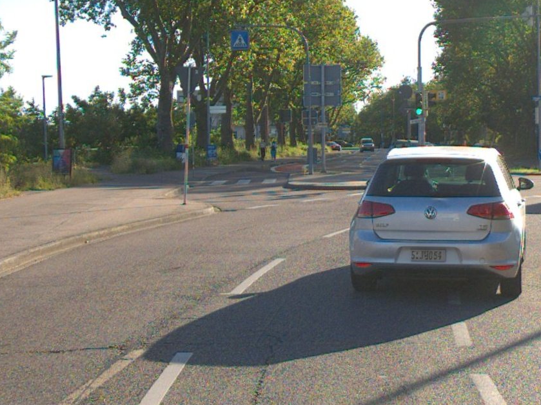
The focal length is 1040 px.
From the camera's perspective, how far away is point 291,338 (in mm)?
8211

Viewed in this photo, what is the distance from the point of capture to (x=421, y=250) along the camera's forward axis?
31.8 feet

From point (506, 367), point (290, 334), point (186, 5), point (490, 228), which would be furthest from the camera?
point (186, 5)

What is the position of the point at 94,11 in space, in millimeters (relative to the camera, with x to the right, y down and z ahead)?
(-11155, -11629, 66627)

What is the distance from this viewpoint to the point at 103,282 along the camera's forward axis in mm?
11773

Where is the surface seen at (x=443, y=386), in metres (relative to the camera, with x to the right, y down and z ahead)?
(1.09, 1.10, 6.57)

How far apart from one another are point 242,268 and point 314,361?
17.8 ft

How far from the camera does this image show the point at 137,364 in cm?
737

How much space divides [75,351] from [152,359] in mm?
742

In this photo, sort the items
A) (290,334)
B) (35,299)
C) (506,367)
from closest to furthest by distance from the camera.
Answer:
(506,367) < (290,334) < (35,299)

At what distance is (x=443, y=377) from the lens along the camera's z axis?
6.81m

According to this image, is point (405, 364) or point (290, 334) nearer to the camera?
point (405, 364)

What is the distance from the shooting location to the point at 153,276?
12191 mm

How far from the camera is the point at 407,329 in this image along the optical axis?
28.3 ft

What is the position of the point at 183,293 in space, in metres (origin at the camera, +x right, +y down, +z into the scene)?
(-0.88, 0.89, 10.79)

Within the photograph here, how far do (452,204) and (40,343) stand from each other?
12.8 feet

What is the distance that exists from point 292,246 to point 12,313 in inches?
226

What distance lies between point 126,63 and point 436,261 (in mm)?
52277

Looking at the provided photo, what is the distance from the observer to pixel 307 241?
15821 mm

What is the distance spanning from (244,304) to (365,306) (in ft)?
3.74

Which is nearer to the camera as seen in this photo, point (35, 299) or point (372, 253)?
point (372, 253)

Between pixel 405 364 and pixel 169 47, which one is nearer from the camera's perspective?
pixel 405 364

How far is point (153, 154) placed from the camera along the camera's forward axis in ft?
192
